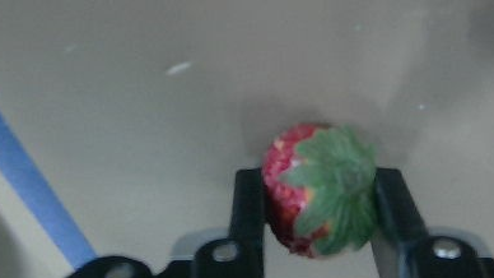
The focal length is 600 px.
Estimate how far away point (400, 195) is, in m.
0.14
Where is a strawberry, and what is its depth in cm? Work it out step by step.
Location: (316, 168)
Opposite edges: (317, 123), (320, 255)
Apparent size = √((320 - 317)² + (255 - 123)²) = 132 px
Physical size ≈ 3.1 cm
Distance = focal length · physical size / apparent size = 600 · 3.1 / 132 = 14.1 cm
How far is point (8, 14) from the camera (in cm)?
12.5
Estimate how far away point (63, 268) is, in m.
0.18
